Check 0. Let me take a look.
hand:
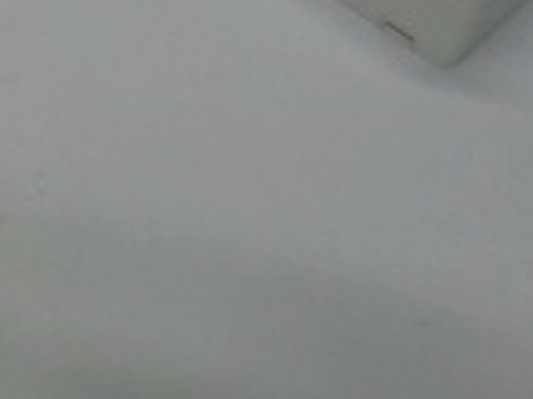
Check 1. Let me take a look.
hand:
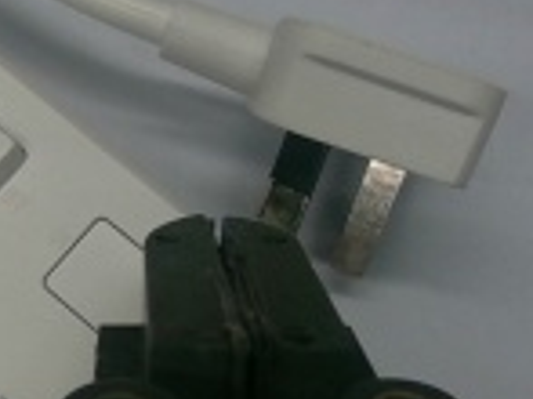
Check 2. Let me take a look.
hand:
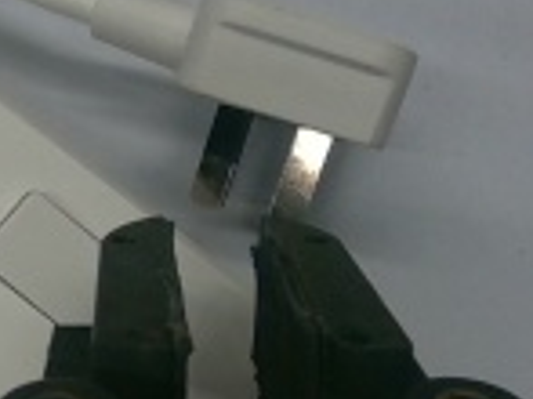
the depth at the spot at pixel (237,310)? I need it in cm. 9.8cm
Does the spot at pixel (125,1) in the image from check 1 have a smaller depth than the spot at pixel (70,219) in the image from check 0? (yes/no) Yes
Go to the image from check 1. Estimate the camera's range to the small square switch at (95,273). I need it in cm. 11.4cm
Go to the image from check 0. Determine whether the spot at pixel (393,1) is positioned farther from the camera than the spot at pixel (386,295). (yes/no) Yes
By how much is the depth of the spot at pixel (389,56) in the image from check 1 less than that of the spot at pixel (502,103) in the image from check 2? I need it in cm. 4.8cm
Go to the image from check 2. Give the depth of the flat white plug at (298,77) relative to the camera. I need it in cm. 12.3cm
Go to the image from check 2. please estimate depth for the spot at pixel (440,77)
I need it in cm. 16.5cm
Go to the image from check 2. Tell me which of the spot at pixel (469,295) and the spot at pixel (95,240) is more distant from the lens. The spot at pixel (469,295)
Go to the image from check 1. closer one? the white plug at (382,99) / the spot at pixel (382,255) The white plug at (382,99)
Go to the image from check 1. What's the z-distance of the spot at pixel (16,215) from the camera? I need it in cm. 11.4cm
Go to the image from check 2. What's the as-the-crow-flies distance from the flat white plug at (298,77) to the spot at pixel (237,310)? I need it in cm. 4.1cm
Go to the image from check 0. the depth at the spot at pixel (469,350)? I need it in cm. 15.8cm
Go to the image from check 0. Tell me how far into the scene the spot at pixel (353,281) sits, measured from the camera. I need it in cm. 16.1cm
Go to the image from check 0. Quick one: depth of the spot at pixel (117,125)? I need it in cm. 17.2cm
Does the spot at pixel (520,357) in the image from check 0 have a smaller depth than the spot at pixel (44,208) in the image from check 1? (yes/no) No
